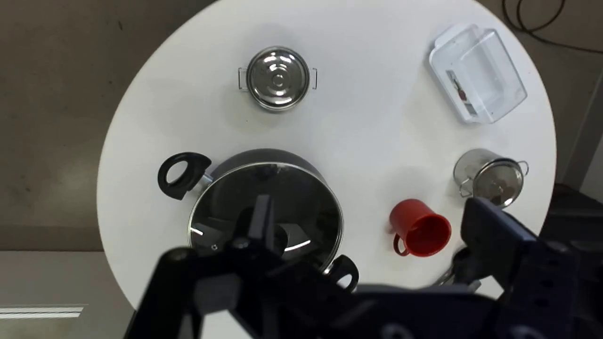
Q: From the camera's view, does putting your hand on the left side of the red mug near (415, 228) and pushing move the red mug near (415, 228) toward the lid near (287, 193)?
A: No
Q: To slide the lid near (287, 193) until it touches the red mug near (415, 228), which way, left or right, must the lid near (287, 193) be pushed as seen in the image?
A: Right
